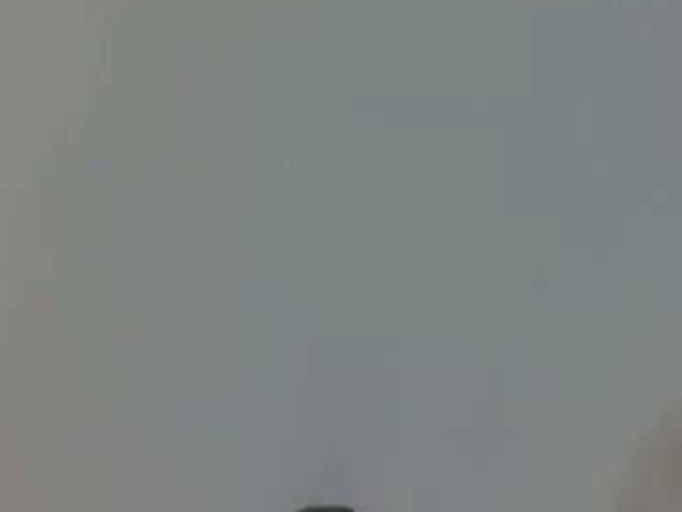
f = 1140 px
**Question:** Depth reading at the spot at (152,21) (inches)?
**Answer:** 20.7in.

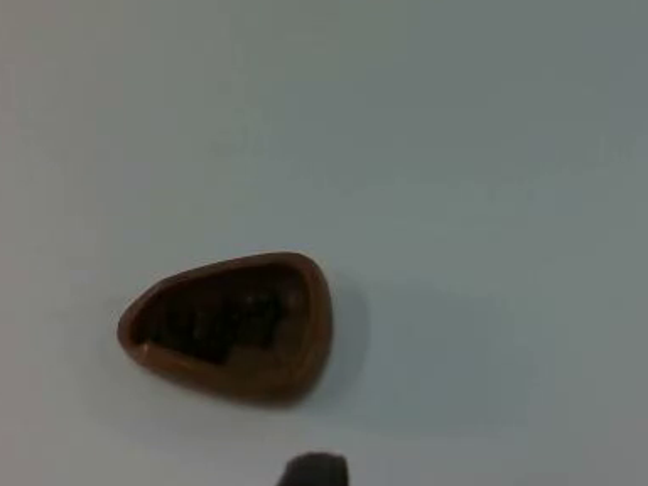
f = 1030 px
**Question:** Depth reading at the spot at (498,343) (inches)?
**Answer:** 18.2in.

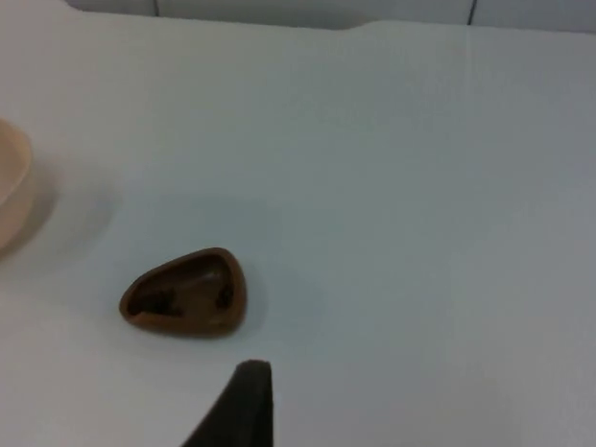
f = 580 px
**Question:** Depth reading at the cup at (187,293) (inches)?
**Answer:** 18.1in.

